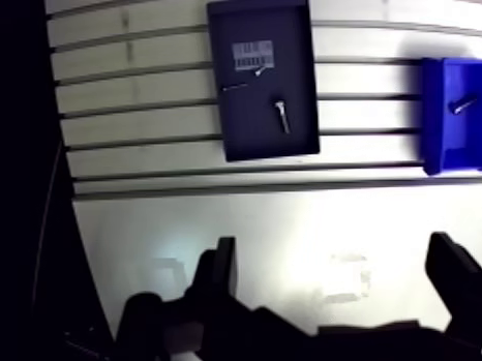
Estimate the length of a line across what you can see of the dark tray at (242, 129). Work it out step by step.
Physical size ≈ 12.9 cm
Edge pixels: (215, 82), (314, 73)
Apparent size = √((314 - 215)² + (82 - 73)²) = 99 px
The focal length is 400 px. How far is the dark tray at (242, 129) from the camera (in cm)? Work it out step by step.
Depth = focal length × physical size / apparent size = 400 × 12.9 / 99 = 52.1 cm
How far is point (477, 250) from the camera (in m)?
0.617
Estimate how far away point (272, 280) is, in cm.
62.1
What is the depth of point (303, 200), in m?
0.565
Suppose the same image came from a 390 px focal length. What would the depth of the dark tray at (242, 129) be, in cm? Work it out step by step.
Depth = focal length × physical size / apparent size = 390 × 12.9 / 99 = 50.8 cm
